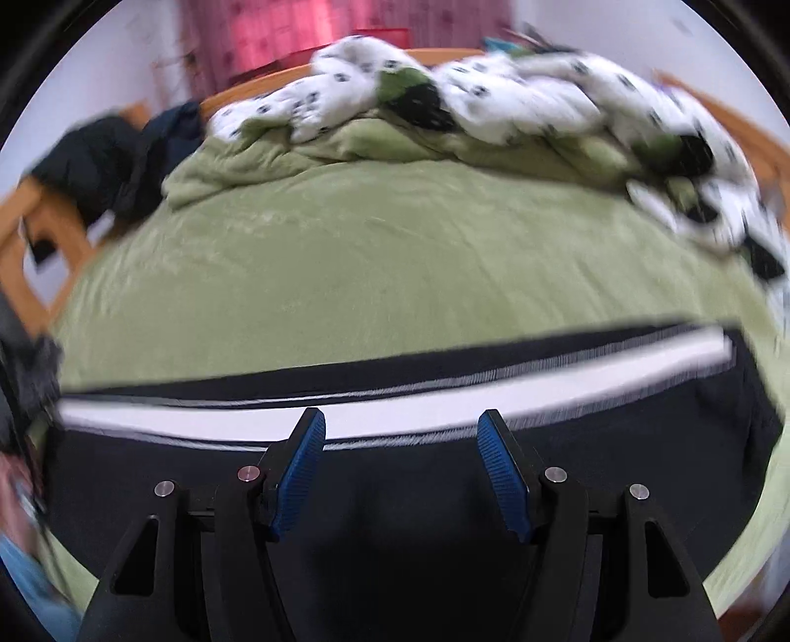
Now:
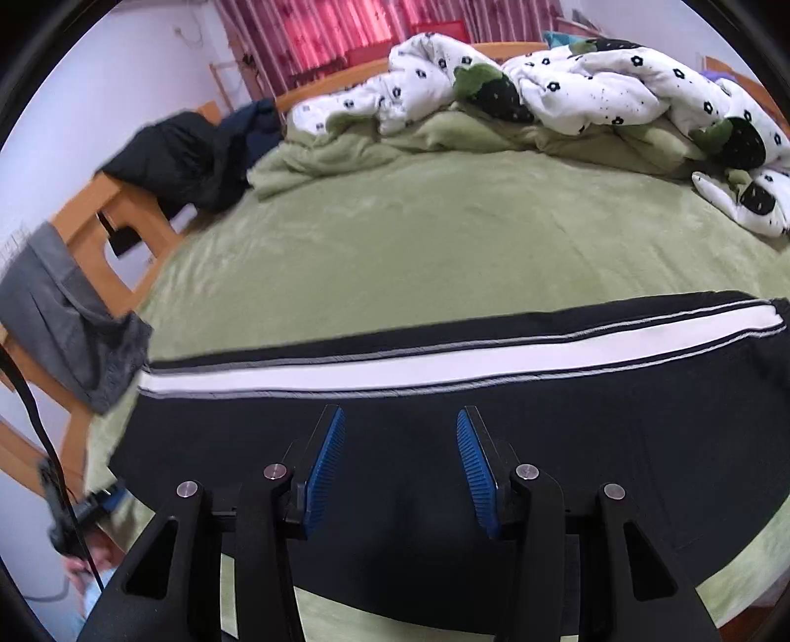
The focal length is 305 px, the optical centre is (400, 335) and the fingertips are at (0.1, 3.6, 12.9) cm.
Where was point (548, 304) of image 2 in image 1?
[444, 336]
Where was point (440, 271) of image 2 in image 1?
[326, 298]
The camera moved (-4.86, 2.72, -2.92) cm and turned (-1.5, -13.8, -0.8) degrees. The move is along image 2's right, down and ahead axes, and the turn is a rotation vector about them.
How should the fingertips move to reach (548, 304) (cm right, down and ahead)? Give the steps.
In image 1: (444, 336)
Lens distortion: too large to triangulate
Estimated depth ≈ 29.5 cm
Right of the camera ≈ 15.6 cm
Down from the camera ≈ -3.3 cm
Offset = (right, down, depth) − fingertips = (15.6, -3.3, 29.5) − (0.1, 3.6, 12.9) = (15.5, -6.9, 16.6) cm
Is that point where the fingertips would close? no
